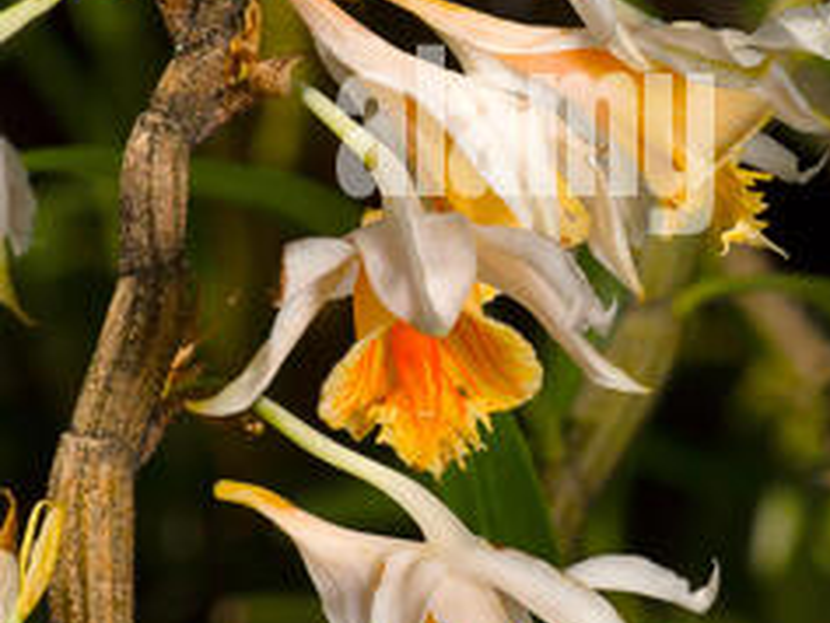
Determine whether the orange flower lip at column 429, row 383 is narrower than 0.6 inches. Reply YES or NO. NO
Along the viewing direction, how far away is the orange flower lip at column 429, row 383? 13.8 inches or so.
Can you measure the white orchid flower at column 660, row 96 to the orange flower lip at column 429, row 383? Just about 1.7 inches.
